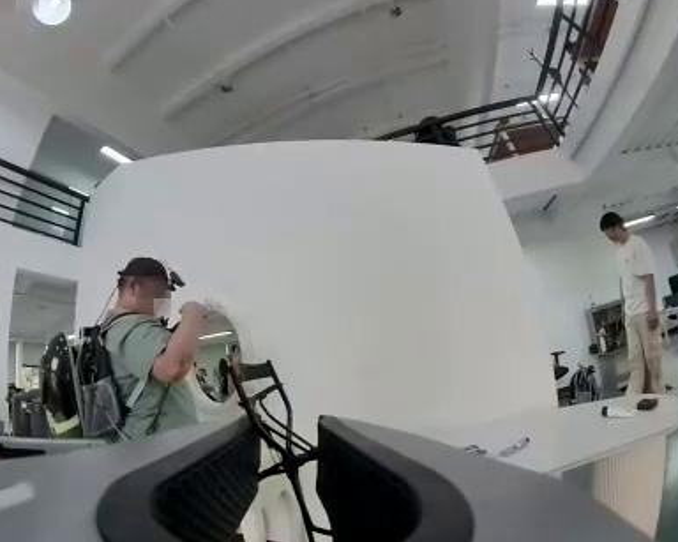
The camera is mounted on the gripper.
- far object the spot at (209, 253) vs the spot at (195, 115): The spot at (195, 115)
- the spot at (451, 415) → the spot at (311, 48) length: 563 cm
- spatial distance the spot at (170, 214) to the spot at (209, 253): 69 cm
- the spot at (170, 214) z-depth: 197 cm
